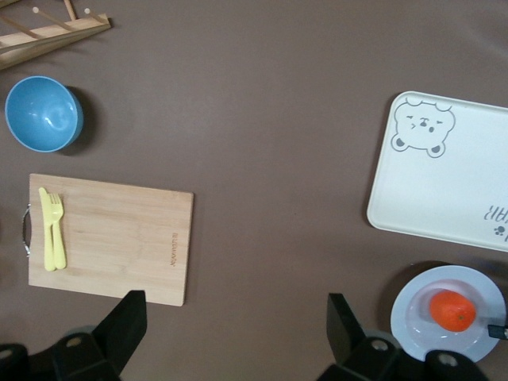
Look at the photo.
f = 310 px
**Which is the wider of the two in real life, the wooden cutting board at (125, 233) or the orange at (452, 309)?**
The wooden cutting board

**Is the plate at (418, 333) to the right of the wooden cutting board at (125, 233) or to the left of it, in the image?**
Right

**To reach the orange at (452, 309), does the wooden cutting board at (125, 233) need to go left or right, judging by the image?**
Right

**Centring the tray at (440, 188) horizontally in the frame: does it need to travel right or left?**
Left

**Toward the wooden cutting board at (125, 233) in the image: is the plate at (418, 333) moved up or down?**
Up

